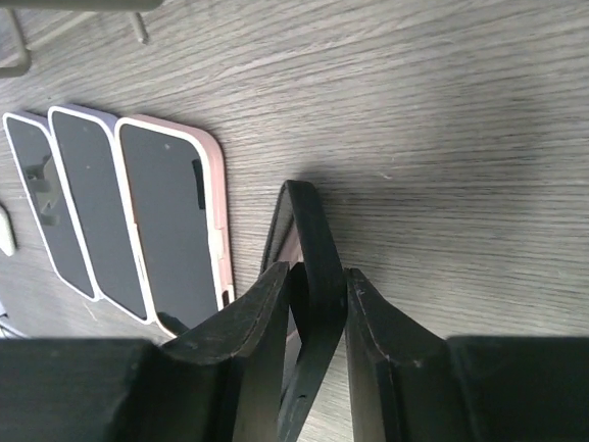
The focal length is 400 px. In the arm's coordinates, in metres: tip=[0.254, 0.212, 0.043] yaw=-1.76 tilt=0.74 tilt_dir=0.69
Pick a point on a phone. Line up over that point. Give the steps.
Phone: pixel (28, 130)
Where the gripper would land: (355, 249)
Gap right in the picture ~ -0.261 m
Gap up in the picture ~ 0.024 m
Picture right, in the arm's axes = (cos(yaw), sin(yaw)) = (cos(-1.76), sin(-1.76)) = (-0.188, -0.982)
Picture up, in the arm's axes = (-sin(yaw), cos(yaw)) = (0.982, -0.188)
Move = gap right * picture right + gap up * picture up = -0.261 * (-0.188, -0.982) + 0.024 * (0.982, -0.188) = (0.073, 0.252) m
Target = tip + move = (0.254, 0.212) + (0.073, 0.252) = (0.327, 0.464) m
Distance to move = sqrt(0.073**2 + 0.252**2) = 0.262 m
Already lined up (within 0.02 m)? 0.262 >= 0.02, so no
